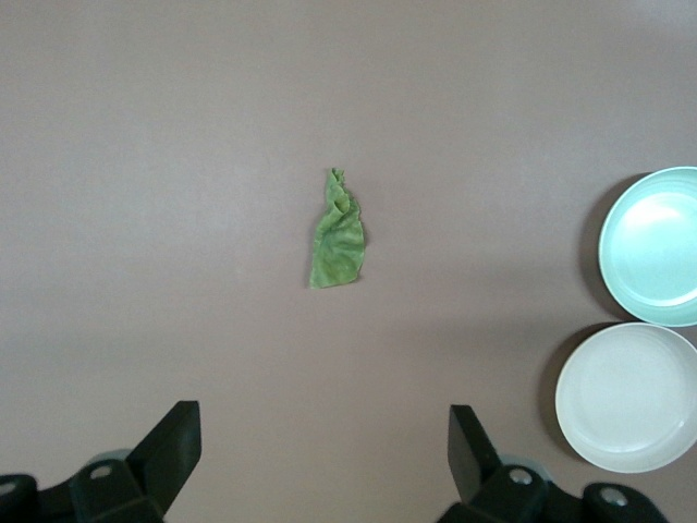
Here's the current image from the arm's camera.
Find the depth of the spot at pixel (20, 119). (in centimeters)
About 52.9 cm from the camera.
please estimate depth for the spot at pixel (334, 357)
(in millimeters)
Roughly 556 mm.
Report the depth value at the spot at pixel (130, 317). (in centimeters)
Depth: 55.1 cm.
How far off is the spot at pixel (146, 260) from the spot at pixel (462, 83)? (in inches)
Approximately 18.1 in.
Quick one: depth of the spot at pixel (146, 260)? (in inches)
I'd say 21.4 in.
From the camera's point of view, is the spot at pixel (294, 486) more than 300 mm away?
Yep.
